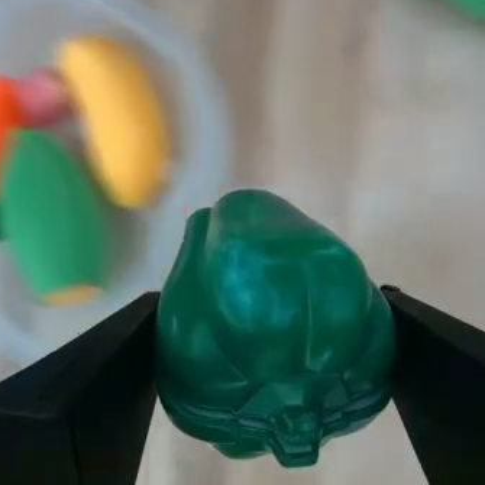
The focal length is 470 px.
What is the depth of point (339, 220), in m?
0.21
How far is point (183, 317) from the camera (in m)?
0.08
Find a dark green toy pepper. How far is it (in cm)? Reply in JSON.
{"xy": [278, 332], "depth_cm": 7.6}
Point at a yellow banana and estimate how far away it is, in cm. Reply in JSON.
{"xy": [110, 84], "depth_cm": 21.6}
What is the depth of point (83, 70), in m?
0.22
